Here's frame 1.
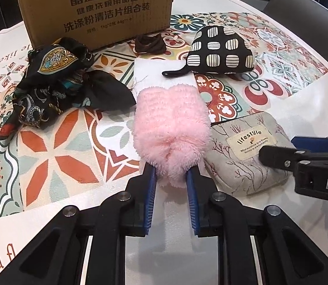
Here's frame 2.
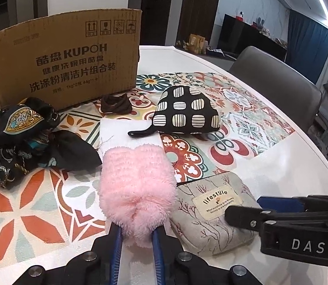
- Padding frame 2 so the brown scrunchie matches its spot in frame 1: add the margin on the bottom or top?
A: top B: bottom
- B
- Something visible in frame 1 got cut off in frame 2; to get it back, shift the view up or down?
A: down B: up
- A
